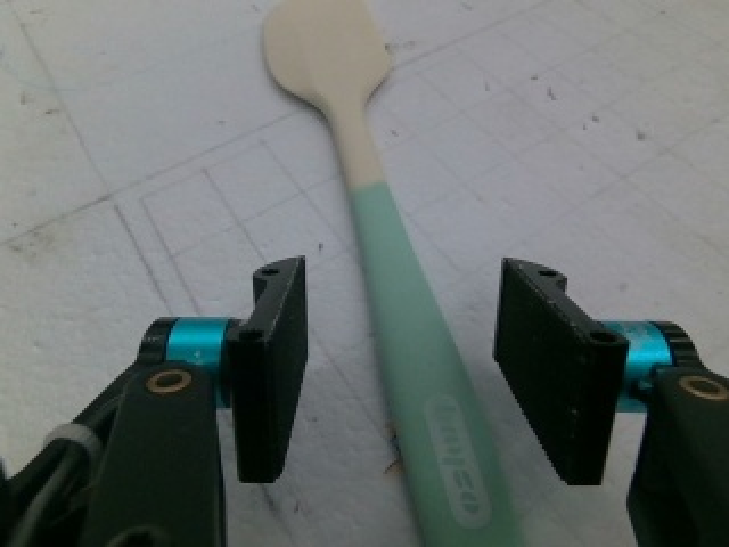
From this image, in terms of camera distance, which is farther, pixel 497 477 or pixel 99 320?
pixel 99 320

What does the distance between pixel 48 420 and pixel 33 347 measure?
0.066ft

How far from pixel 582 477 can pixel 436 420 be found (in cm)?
3.5

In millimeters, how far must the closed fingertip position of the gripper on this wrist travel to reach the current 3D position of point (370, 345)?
11

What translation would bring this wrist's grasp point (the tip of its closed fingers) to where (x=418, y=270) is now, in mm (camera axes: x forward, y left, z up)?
(11, -6, 8)

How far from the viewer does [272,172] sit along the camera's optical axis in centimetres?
14.5

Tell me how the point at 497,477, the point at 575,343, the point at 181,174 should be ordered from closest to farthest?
the point at 575,343 → the point at 497,477 → the point at 181,174

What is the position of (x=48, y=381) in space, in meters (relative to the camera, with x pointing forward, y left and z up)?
(0.111, 0.072, -0.025)

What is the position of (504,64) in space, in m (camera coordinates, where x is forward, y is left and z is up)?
(0.171, -0.048, 0.072)

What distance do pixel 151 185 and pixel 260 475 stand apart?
0.100 meters

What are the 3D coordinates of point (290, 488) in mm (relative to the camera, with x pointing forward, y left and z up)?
(99, 15, -43)

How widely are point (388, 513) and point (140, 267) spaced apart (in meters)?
0.086

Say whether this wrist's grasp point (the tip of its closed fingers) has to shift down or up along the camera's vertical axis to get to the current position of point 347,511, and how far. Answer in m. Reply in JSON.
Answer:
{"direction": "down", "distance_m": 0.039}

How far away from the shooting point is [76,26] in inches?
7.39

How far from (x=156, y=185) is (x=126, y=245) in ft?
0.070

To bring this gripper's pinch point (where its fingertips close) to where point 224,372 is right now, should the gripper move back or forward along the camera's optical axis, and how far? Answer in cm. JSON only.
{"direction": "back", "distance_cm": 3.7}

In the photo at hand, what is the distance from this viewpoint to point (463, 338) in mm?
116

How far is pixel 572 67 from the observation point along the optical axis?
6.70 inches

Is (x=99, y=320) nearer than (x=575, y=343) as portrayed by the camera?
No

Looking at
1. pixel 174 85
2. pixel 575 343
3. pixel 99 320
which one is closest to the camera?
pixel 575 343

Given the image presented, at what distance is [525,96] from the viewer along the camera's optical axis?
162 mm

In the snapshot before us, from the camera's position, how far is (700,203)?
138 millimetres

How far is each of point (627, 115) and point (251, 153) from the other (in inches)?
4.68

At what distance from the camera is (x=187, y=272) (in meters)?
0.127

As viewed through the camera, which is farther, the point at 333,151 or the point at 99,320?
the point at 333,151

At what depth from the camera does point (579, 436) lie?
2.75 inches

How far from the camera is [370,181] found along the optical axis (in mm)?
142
